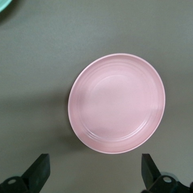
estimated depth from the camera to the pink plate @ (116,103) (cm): 32.0
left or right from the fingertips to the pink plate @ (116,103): right
